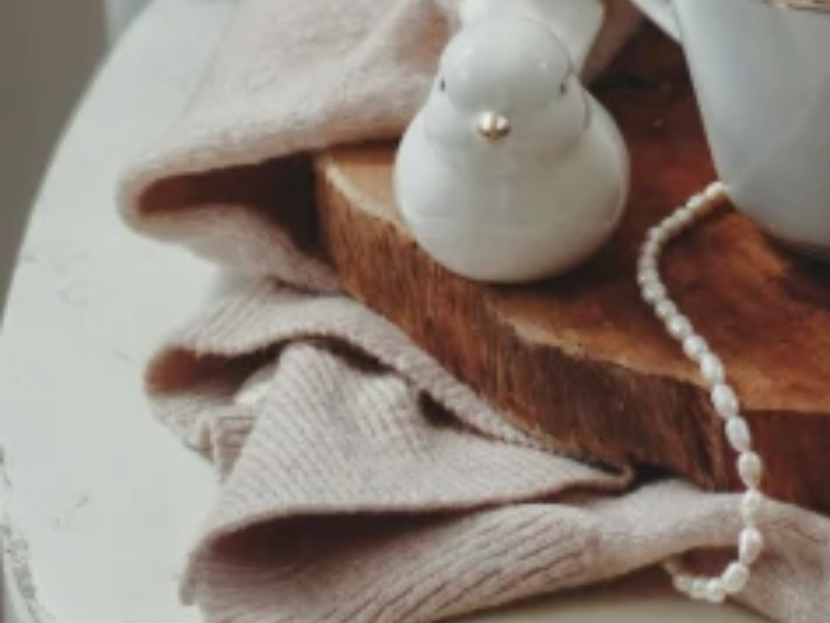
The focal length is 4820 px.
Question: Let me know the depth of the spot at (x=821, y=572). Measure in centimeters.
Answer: About 99.5 centimeters

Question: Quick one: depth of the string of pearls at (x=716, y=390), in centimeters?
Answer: About 100.1 centimeters

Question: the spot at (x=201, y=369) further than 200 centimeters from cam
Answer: No

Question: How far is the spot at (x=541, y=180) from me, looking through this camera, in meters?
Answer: About 1.027 meters

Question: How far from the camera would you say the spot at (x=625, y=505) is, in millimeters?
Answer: About 1006 millimeters

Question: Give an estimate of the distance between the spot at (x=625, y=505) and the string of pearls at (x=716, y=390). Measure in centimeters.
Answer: About 3.2 centimeters

